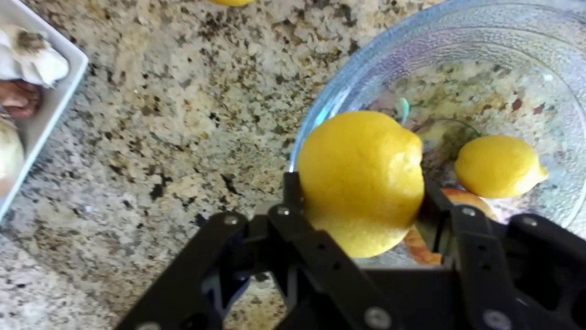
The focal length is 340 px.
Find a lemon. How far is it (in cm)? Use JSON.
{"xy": [359, 168], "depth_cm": 13.8}
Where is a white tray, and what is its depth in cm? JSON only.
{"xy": [17, 15], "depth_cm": 30.3}
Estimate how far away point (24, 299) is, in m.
0.463
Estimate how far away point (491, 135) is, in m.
0.306
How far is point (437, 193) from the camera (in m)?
0.143
